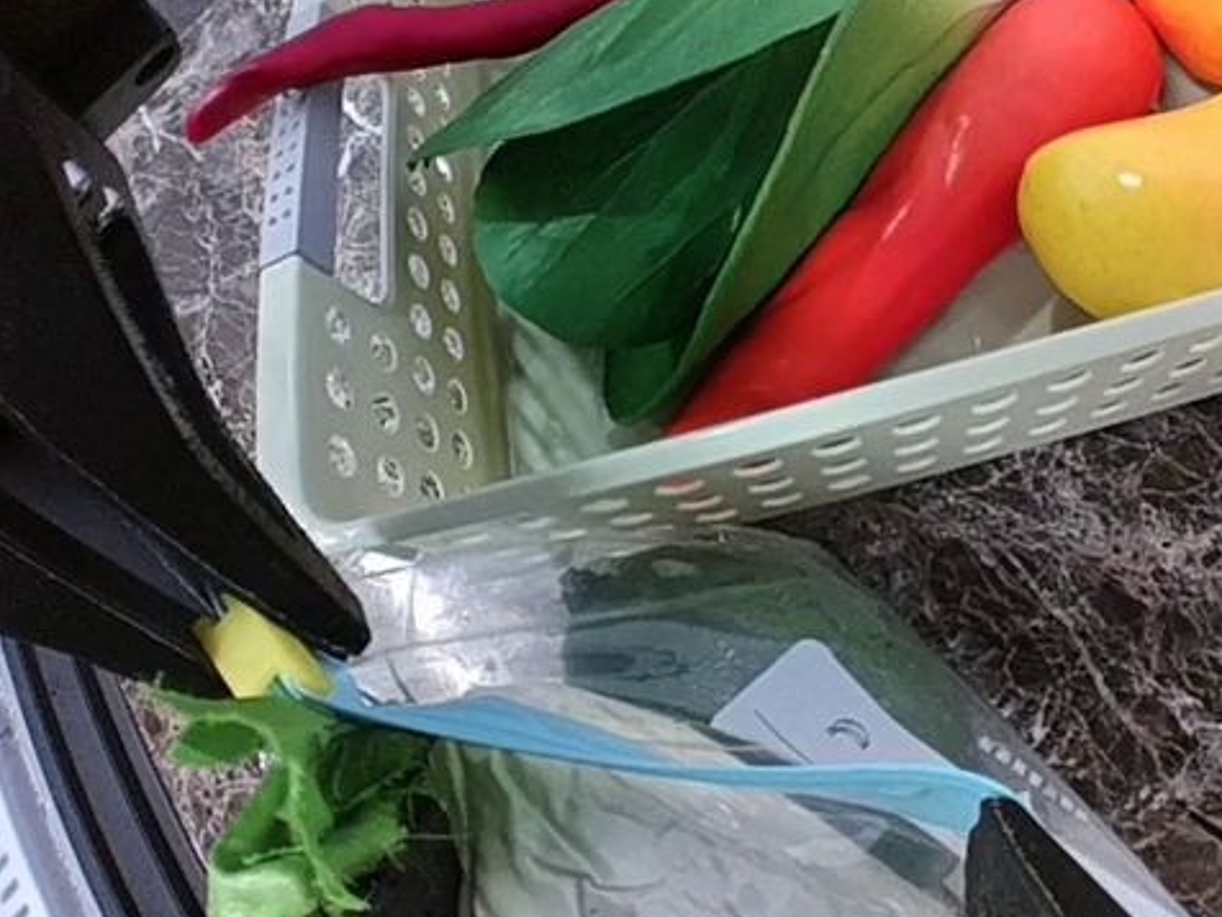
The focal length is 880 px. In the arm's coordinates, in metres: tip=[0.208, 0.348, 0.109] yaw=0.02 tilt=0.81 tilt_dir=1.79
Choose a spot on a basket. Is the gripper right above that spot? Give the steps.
Basket: pixel (417, 414)
Spot straight below the gripper: (738, 829)
Gap right in the image ≈ -0.084 m
Gap up in the image ≈ 0.082 m
Image right, in the arm's axes = (cos(yaw), sin(yaw)) = (cos(0.02), sin(0.02)) = (1.000, 0.020)
Image up, in the arm's axes = (-sin(yaw), cos(yaw)) = (-0.020, 1.000)
Move = gap right × image right + gap up × image up = -0.084 × (1.000, 0.020) + 0.082 × (-0.020, 1.000) = (-0.086, 0.080) m
Target = tip + move = (0.208, 0.348) + (-0.086, 0.080) = (0.122, 0.428) m
Distance to move = √((-0.086)² + 0.080²) = 0.117 m
Lined up (within 0.02 m)? 0.117 ≥ 0.02, so no
